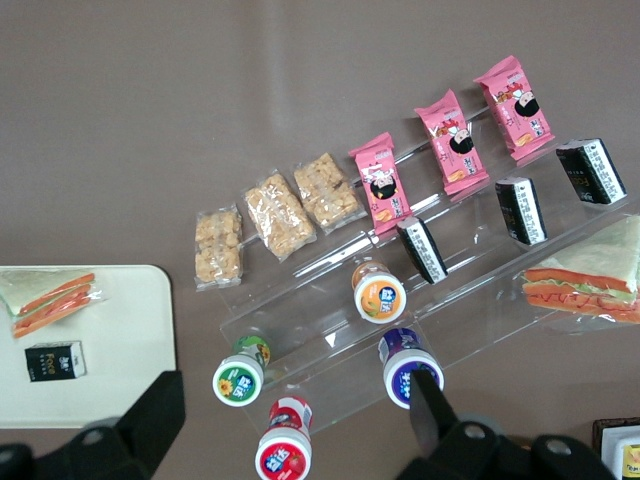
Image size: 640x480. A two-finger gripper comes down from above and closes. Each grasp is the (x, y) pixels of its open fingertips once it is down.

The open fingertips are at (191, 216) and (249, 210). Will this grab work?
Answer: No

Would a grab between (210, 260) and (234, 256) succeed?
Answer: No

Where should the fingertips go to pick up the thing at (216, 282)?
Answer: [[190, 251], [249, 244]]

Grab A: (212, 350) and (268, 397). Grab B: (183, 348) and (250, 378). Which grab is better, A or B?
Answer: A

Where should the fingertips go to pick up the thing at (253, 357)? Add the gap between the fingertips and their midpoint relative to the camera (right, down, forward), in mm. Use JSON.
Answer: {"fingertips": [[214, 357], [271, 385]], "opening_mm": 76, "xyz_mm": [-98, 158, 462]}

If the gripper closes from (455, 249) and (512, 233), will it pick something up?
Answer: No

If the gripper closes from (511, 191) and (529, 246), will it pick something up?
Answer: No

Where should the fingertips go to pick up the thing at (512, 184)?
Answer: [[489, 222], [548, 201]]

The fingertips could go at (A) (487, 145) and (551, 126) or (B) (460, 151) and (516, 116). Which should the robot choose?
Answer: A

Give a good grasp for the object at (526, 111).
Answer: [[478, 128], [537, 97]]

